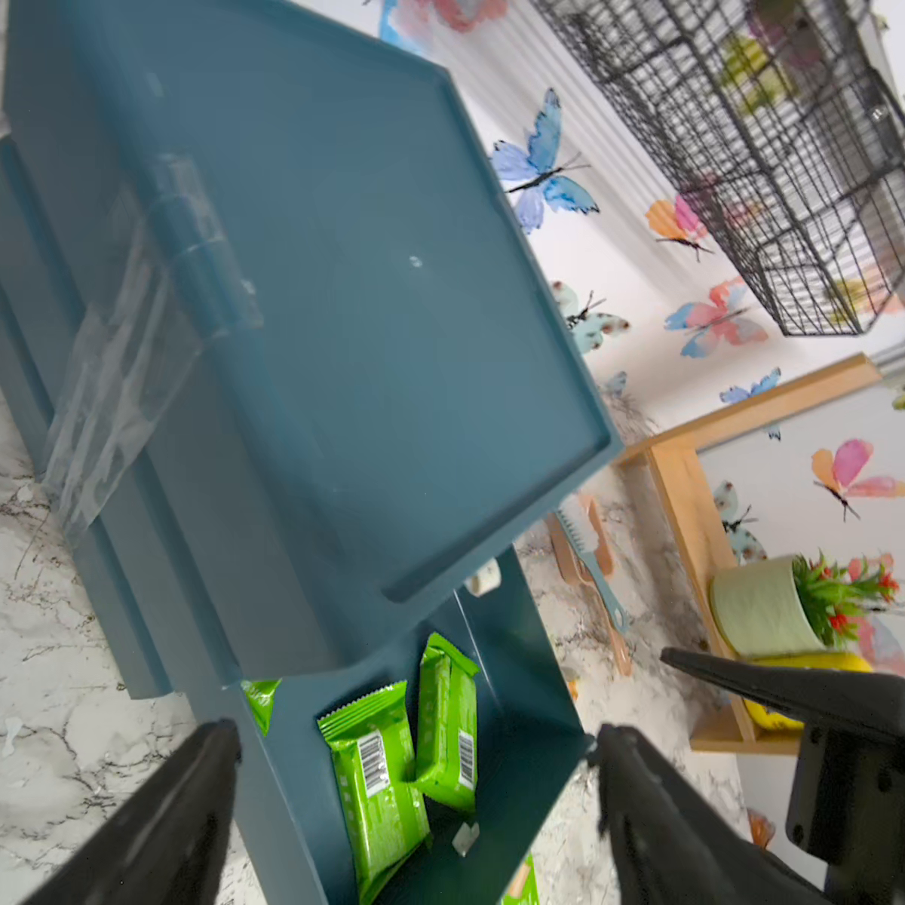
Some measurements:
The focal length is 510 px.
tool tip to the green packet at (x=366, y=730) - 17.3 centimeters
